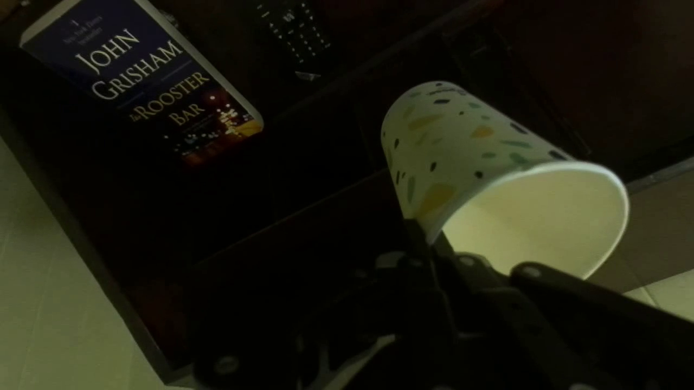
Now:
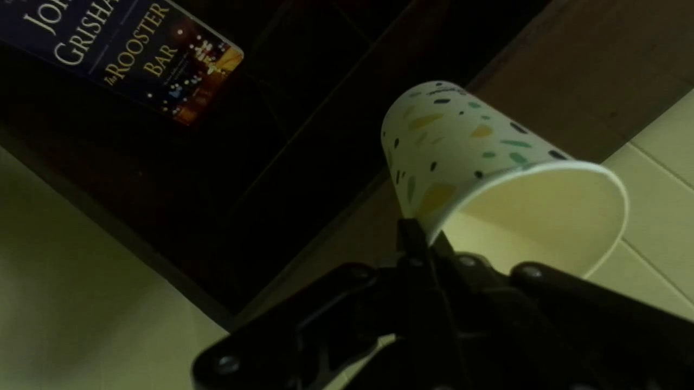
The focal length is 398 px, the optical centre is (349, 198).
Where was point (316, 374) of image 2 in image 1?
on the gripper
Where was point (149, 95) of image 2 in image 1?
[166, 137]
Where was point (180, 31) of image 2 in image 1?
[212, 97]
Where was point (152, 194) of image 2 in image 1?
[136, 227]
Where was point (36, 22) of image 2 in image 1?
[85, 61]
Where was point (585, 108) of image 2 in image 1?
hidden
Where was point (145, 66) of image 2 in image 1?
[170, 115]
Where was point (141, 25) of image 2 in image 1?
[179, 84]
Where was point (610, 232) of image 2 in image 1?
moved
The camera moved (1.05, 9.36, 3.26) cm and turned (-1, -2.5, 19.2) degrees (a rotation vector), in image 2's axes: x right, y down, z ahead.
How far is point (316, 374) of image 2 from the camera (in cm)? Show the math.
In image 1: it moves with the camera, so can't triangulate
Depth: about 10.3 cm
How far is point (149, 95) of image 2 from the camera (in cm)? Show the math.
In image 1: (166, 137)
Lens distortion: small
With the camera's turn undone = (166, 137) rotated by (1, 2.5, -19.2) degrees = (175, 191)
Shift in y = 191 - 95 = 96 px
Pixels from centre = 191 - 198 = -7 px
Depth = (focal length * move down - pixels from centre * move ahead) / shift = (398 * 9.36 - (-7) * 3.26) / 96 = (3725.28 - (-22.82)) / 96 = 3748.1 / 96 = 39.0 cm
